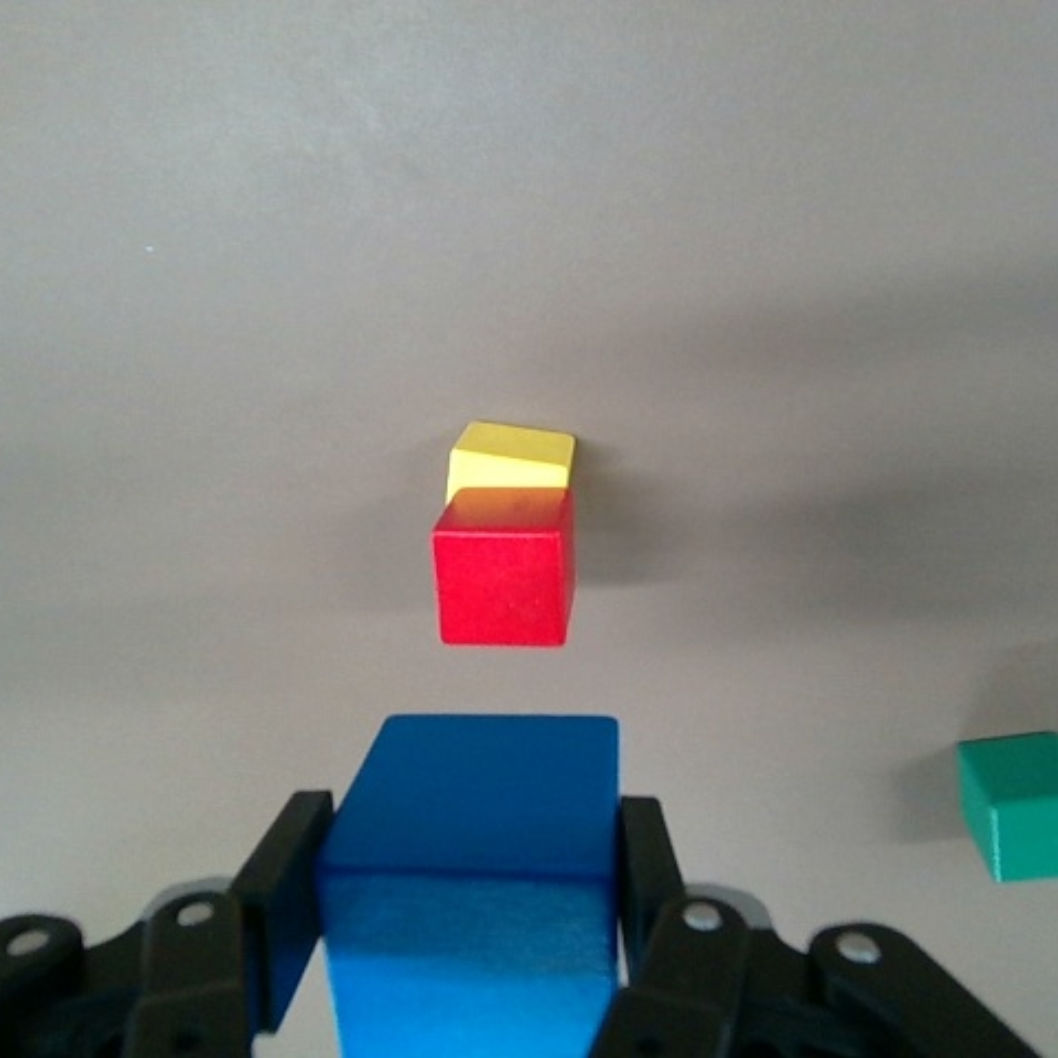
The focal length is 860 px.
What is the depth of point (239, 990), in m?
0.096
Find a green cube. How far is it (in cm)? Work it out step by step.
Location: (1030, 805)
Opposite edges: (1026, 735), (1038, 880)
Size in the image = √((1038 - 1026)² + (880 - 735)²) = 145 px
Real size ≈ 6.8 cm
Depth = focal length · real size / size in the image = 860 · 6.8 / 145 = 40.3 cm
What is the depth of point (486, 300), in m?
0.375
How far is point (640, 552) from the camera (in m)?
0.414
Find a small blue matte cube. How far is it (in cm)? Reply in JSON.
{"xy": [468, 849], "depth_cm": 14.0}
